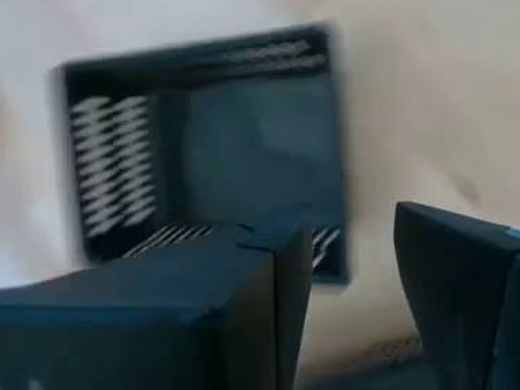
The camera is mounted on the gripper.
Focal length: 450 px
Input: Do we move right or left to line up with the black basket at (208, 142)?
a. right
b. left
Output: b
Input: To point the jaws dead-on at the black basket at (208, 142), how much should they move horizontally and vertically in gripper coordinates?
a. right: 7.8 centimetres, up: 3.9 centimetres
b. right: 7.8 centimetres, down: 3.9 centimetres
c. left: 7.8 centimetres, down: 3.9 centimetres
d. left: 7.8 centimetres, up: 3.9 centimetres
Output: c
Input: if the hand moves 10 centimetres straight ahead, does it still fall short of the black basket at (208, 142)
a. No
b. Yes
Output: b
